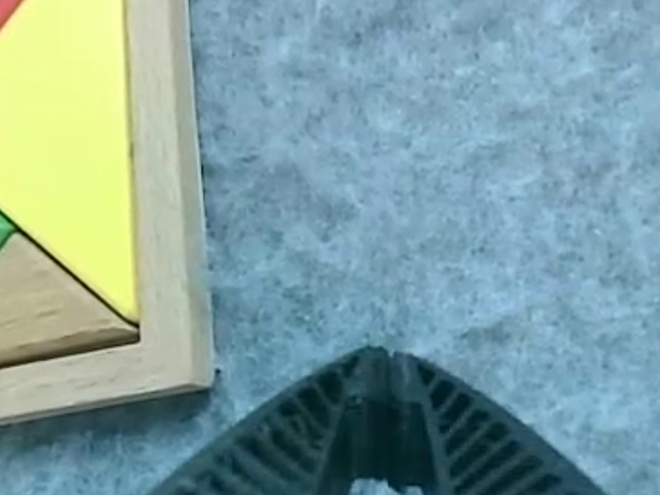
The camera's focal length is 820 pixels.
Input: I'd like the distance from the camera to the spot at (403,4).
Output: 16.2 cm
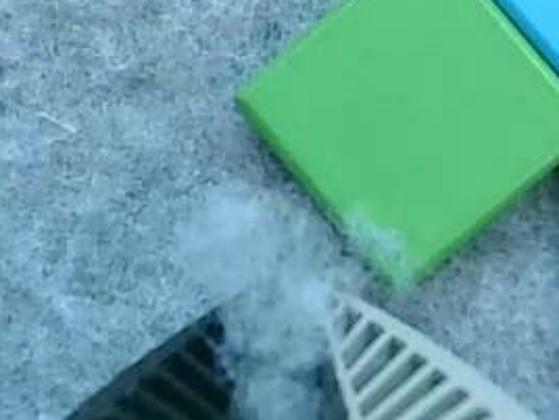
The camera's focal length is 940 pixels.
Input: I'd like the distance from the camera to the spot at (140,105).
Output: 13.5 cm
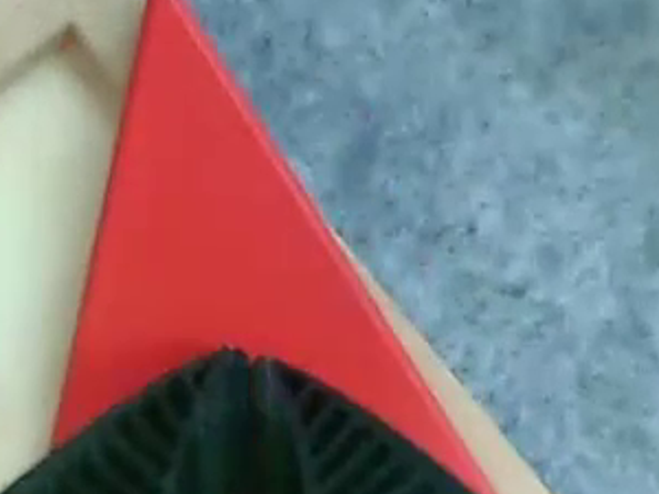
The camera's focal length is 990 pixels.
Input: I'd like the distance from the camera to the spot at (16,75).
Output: 12.5 cm
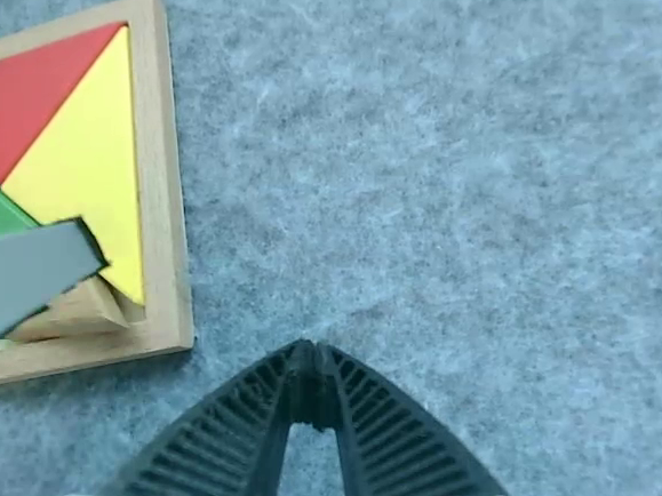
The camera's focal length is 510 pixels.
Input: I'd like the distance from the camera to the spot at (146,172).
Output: 16.0 cm
